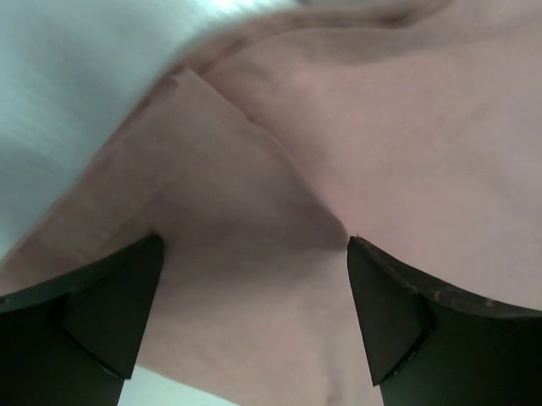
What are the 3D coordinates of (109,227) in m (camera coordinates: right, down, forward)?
(-0.066, 0.009, 0.140)

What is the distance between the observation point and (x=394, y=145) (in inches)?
6.27

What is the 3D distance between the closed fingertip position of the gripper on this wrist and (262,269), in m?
0.030

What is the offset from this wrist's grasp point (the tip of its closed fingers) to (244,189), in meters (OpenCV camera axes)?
(-0.004, -0.024, 0.000)

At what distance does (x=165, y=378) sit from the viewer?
0.192m

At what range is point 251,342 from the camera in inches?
7.71

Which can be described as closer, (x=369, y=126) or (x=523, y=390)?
(x=523, y=390)

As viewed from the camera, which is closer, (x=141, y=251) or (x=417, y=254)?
(x=141, y=251)

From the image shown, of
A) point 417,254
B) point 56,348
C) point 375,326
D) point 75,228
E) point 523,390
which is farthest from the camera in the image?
point 417,254

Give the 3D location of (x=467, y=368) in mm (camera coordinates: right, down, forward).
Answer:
(38, 30, 62)

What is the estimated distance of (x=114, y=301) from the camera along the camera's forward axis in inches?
4.12

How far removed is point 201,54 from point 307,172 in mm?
68

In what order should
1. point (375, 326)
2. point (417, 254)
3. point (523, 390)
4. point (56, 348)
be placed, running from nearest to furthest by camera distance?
1. point (523, 390)
2. point (56, 348)
3. point (375, 326)
4. point (417, 254)

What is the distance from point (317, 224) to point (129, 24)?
0.383 feet

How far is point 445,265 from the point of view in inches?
8.42

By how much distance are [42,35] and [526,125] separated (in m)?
0.222

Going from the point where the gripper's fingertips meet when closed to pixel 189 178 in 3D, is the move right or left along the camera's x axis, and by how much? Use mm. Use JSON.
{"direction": "left", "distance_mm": 26}

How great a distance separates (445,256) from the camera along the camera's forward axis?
0.210 meters

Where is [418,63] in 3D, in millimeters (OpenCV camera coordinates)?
(67, -62, 142)

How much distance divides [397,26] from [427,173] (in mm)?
76

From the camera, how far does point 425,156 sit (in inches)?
6.59

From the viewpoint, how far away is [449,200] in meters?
0.187

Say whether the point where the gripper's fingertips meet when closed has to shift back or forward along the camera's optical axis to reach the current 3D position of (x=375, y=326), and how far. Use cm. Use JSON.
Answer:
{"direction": "back", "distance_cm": 4.0}

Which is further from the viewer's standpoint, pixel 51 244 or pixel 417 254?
pixel 417 254

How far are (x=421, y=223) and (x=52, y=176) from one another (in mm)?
183

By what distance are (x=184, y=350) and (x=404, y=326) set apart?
0.442 ft

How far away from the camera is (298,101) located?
0.136 m
